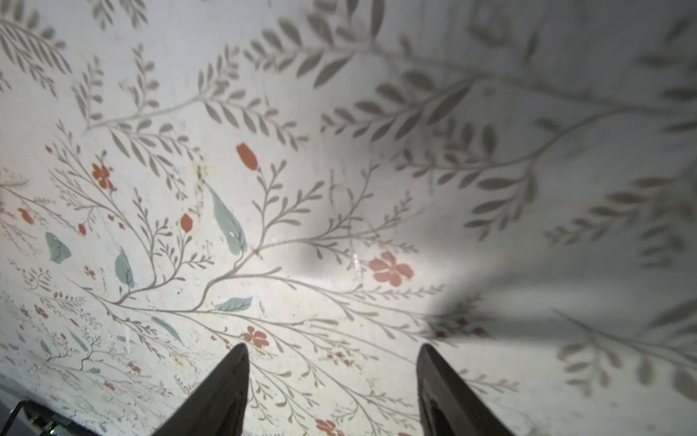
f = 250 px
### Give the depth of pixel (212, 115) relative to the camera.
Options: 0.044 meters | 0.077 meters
0.077 meters

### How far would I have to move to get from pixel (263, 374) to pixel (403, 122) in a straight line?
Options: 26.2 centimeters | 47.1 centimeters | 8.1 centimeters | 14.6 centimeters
14.6 centimeters

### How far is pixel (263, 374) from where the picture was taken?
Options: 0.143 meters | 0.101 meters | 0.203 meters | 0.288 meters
0.143 meters

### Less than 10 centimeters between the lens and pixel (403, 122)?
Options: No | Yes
Yes

